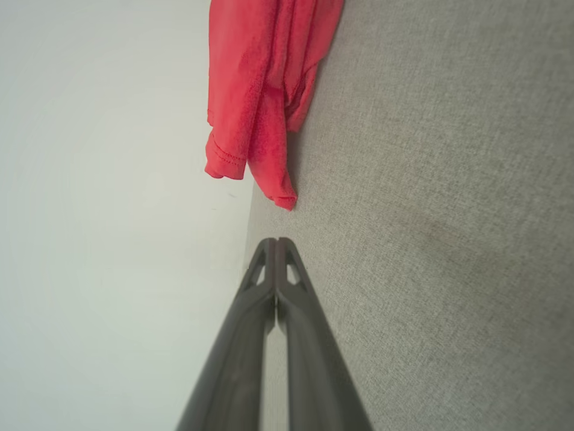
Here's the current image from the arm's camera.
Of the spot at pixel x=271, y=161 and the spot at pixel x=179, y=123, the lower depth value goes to the spot at pixel x=271, y=161.
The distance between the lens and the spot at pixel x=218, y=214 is 601 mm.
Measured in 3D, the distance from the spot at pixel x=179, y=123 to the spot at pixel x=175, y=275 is 332 mm.
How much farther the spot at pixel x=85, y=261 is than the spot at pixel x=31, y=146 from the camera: 126 mm.
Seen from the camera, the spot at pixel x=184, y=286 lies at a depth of 671 mm.
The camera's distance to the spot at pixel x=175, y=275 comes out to 647 mm.
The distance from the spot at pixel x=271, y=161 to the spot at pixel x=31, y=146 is 405 mm.
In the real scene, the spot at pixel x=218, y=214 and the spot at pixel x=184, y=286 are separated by 200 mm, point to point.
